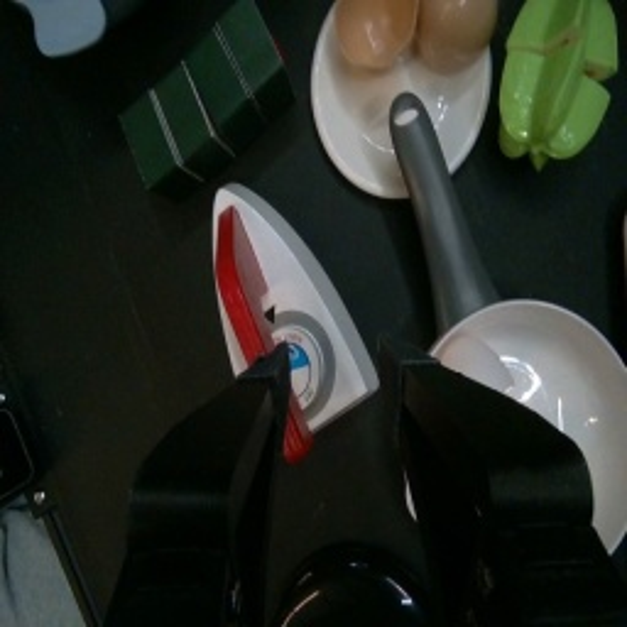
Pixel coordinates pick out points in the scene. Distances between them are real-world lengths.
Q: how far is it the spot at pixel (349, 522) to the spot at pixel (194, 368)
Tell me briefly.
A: About 13 centimetres, straight-line.
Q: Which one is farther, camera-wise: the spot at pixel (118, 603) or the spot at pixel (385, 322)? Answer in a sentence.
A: That's the spot at pixel (385, 322).
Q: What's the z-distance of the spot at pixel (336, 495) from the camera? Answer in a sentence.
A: I'd estimate 25 centimetres.
